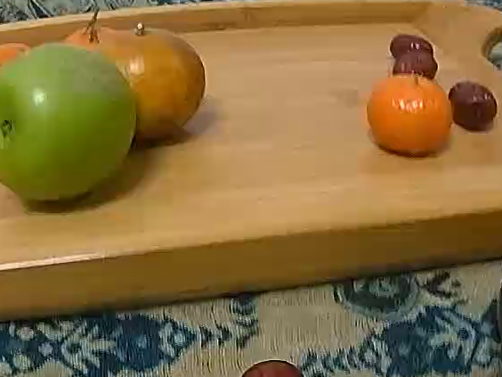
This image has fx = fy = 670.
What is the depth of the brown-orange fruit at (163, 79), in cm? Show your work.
Real size ≈ 4.7 cm
Opposite edges: (148, 27), (178, 132)
Apparent size = √((178 - 148)² + (132 - 27)²) = 109 px
Depth = focal length × real size / apparent size = 670 × 4.7 / 109 = 28.9 cm
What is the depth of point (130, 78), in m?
0.263
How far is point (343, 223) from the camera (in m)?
0.211
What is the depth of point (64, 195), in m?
0.237
